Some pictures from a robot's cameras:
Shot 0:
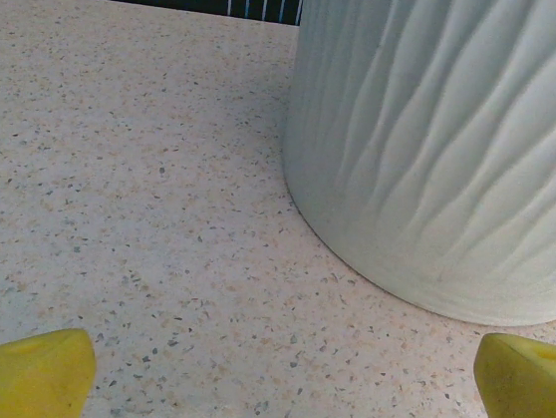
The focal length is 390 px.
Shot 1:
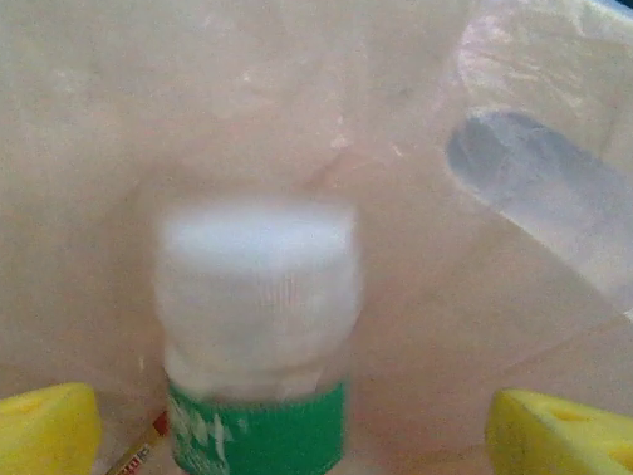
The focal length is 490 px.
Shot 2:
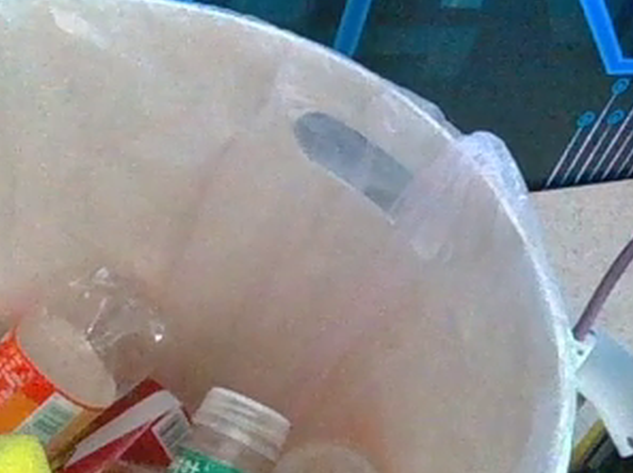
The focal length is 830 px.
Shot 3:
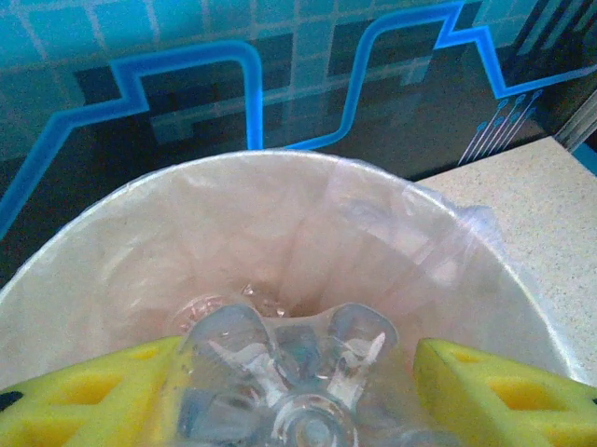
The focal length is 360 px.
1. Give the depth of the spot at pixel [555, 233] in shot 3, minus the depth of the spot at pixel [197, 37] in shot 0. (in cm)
21.7 cm
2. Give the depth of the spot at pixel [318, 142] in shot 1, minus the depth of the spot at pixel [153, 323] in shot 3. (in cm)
-14.3 cm
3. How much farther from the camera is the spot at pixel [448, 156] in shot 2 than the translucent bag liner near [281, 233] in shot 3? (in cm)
4.1 cm
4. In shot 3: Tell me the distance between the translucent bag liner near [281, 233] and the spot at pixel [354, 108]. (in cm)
about 21.6 cm
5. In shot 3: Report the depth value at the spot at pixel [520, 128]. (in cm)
about 64.2 cm
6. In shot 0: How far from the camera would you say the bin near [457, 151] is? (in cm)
about 13.4 cm
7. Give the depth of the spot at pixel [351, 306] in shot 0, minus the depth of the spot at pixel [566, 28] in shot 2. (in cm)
-42.2 cm
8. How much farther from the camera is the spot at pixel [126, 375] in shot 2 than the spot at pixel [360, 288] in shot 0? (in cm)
24.8 cm
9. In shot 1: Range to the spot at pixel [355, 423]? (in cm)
about 22.3 cm
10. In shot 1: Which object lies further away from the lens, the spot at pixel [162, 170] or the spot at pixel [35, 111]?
the spot at pixel [162, 170]
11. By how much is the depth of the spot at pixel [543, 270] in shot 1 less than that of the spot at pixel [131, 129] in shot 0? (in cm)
12.4 cm
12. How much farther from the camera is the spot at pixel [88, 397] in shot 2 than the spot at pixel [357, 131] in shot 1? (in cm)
28.7 cm
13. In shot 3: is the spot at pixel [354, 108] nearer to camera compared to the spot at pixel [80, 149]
no
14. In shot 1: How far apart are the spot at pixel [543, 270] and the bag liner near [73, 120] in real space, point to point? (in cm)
about 12.5 cm
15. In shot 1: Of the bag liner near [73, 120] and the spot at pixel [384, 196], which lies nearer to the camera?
the bag liner near [73, 120]
